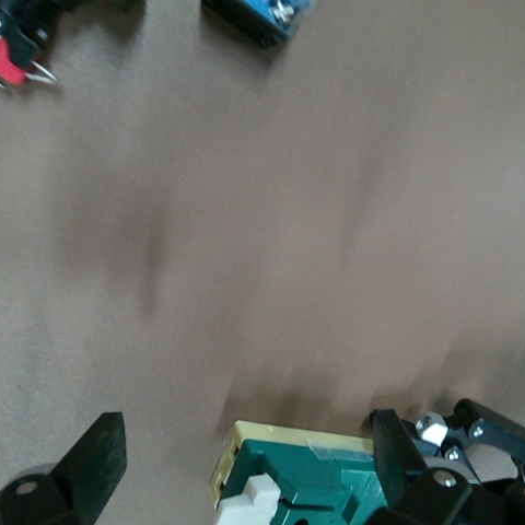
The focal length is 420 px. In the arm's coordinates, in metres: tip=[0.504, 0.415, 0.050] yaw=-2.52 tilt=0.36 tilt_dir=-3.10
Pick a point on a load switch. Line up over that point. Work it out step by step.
Load switch: at (307, 486)
Where the gripper would land: (222, 352)
Error right in the image ≈ 0.031 m
Error up in the image ≈ -0.055 m
Image right, in the arm's axes = (cos(yaw), sin(yaw)) = (cos(-2.52), sin(-2.52)) = (-0.813, -0.582)
Image up, in the arm's axes = (-sin(yaw), cos(yaw)) = (0.582, -0.813)
Move = error right × image right + error up × image up = 0.031 × (-0.813, -0.582) + (-0.055) × (0.582, -0.813) = (-0.057, 0.027) m
Target = tip + move = (0.504, 0.415) + (-0.057, 0.027) = (0.447, 0.442) m
Distance to move = √((-0.057)² + 0.027²) = 0.063 m
Lined up already (within 0.02 m)? 0.063 ≥ 0.02, so no
